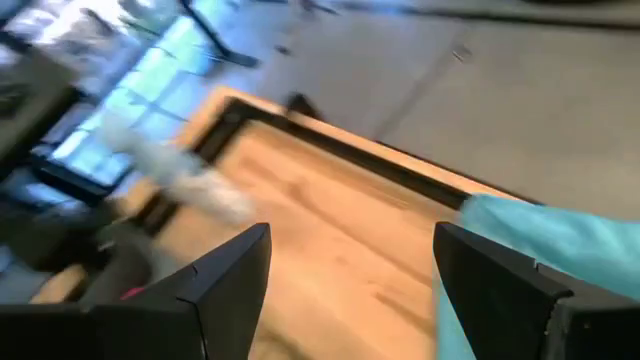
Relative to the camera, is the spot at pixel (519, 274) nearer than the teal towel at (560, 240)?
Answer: yes
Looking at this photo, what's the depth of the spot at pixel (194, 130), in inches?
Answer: 27.0
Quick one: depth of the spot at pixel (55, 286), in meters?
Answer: 0.631
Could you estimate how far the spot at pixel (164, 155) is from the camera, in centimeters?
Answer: 38.8
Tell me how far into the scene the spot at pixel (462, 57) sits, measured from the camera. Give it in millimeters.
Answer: 1635
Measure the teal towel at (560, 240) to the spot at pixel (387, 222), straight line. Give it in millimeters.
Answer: 187
